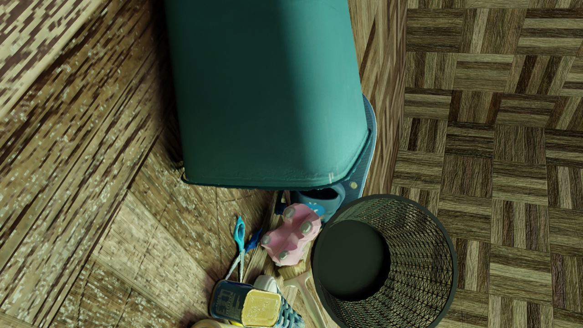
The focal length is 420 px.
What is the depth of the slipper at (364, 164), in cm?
85.6
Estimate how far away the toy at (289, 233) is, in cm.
74.4
